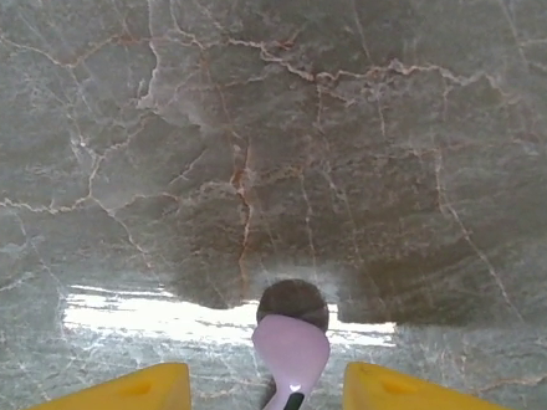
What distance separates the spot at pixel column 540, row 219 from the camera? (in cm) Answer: 9.5 cm
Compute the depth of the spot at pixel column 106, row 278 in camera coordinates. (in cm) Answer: 10.8 cm
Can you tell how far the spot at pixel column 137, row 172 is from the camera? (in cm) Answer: 9.9 cm
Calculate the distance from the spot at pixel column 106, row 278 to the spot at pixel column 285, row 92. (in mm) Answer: 57 mm
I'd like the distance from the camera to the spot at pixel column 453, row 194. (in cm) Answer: 9.5 cm
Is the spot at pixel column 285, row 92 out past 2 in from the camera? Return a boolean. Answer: True
